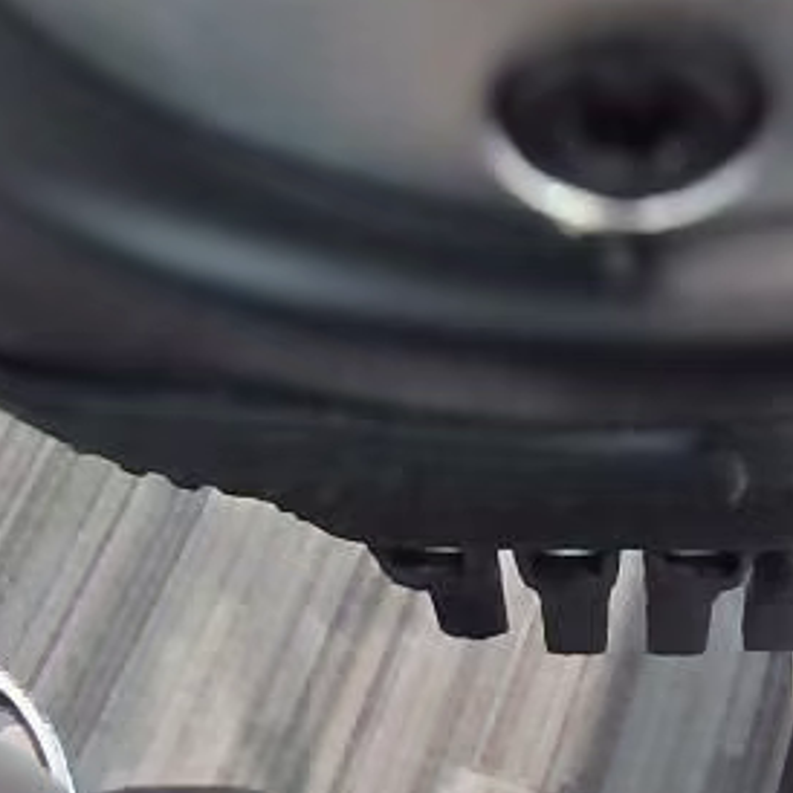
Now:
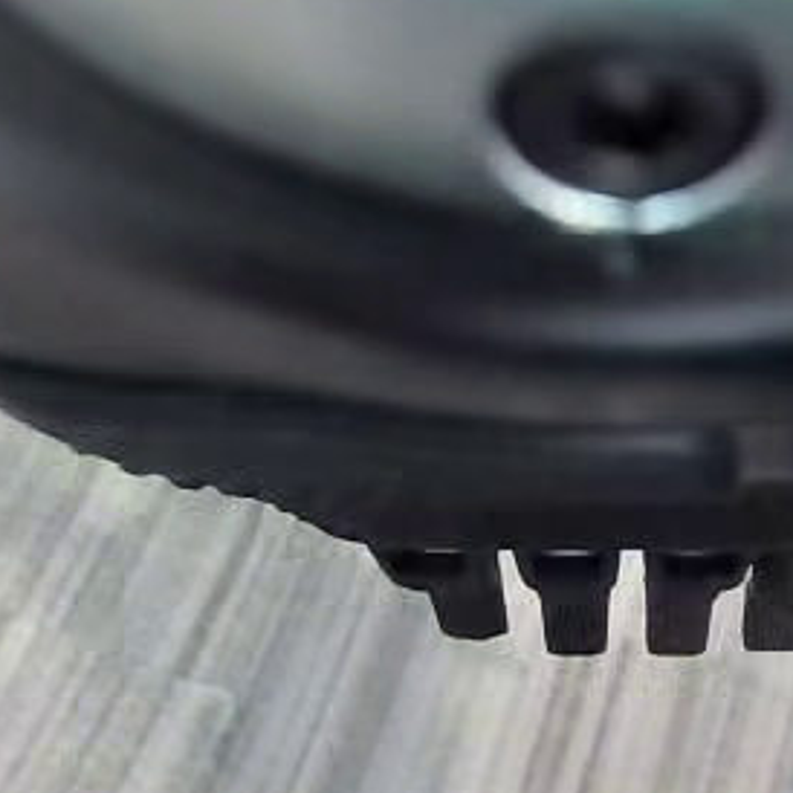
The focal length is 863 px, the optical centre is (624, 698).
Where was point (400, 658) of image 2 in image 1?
[165, 566]
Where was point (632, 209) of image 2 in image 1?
moved
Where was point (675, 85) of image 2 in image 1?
on the gripper
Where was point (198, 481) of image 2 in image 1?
on the gripper
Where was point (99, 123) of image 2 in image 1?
on the gripper
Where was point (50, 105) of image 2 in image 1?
on the gripper
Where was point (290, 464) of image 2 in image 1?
on the gripper
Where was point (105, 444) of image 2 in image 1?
on the gripper
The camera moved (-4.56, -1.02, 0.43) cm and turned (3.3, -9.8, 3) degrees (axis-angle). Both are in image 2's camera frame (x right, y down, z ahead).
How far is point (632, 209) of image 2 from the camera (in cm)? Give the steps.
Match in image 1: it moved, so can't triangulate
Estimated depth ≈ 4.6 cm
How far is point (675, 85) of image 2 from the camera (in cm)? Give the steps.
Match in image 1: it moves with the camera, so can't triangulate
Estimated depth ≈ 4.2 cm
